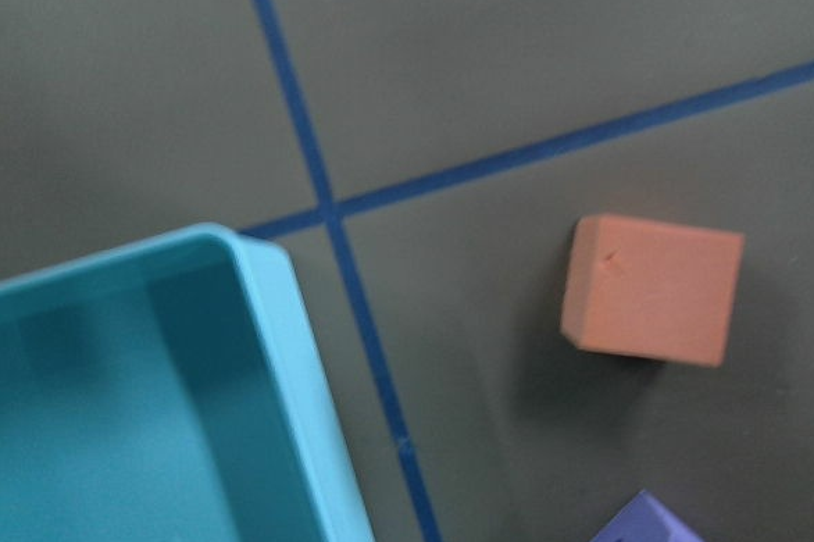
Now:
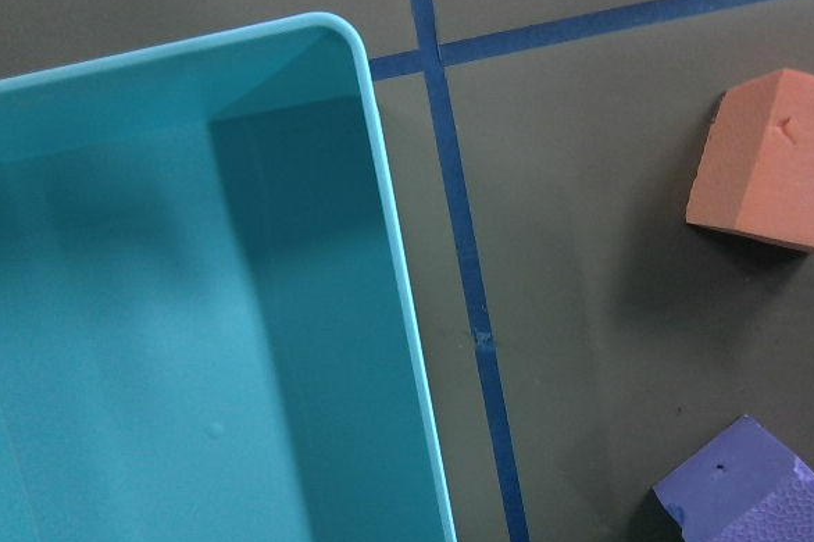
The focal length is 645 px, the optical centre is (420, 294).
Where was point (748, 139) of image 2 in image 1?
[588, 269]
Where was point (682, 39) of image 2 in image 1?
[539, 178]
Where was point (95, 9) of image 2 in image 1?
[46, 198]
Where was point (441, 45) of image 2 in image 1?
[336, 201]
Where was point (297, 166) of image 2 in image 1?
[227, 312]
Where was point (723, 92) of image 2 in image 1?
[576, 221]
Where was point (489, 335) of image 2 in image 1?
[407, 439]
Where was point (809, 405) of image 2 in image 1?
[696, 476]
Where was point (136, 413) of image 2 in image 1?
[108, 536]
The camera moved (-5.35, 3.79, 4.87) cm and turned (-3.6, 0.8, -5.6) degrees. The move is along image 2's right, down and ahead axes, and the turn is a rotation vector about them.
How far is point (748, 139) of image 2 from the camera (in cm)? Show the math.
Match in image 1: (588, 269)
Lens distortion: small
With the camera's turn undone = (588, 269) rotated by (3.6, -0.8, 5.6) degrees = (583, 245)
Disparity in x = 583 - 748 = -165 px
Pixels from centre = 583 - 420 = 163 px
Depth = (focal length * move right - pixels from centre * move ahead) / disparity = (645 * (-5.35) - 163 * 4.87) / (-165) = (-3450.75 - 793.81) / (-165) = -4244.56 / (-165) = 25.7 cm
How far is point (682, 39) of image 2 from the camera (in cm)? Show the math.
Match in image 1: (539, 178)
Lens distortion: small
With the camera's turn undone = (539, 178) rotated by (3.6, -0.8, 5.6) degrees = (544, 148)
Disparity in x = 544 - 682 = -138 px
Pixels from centre = 544 - 420 = 124 px
Depth = (focal length * move right - pixels from centre * move ahead) / disparity = (645 * (-5.35) - 124 * 4.87) / (-138) = (-3450.75 - 603.88) / (-138) = -4054.63 / (-138) = 29.4 cm
